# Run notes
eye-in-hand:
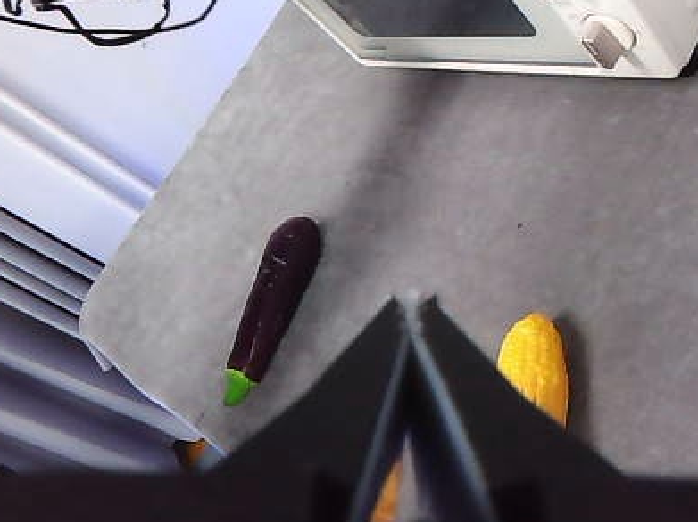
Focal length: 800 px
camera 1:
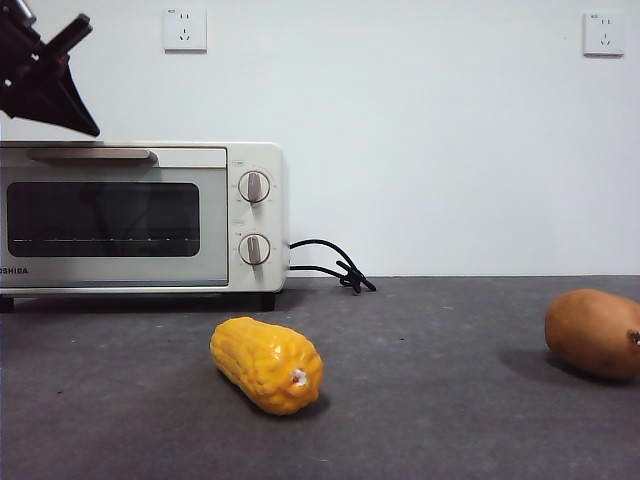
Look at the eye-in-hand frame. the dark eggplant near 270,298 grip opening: 4 centimeters
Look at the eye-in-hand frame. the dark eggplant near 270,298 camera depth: 67 centimeters
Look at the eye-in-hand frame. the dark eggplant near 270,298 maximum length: 16 centimeters
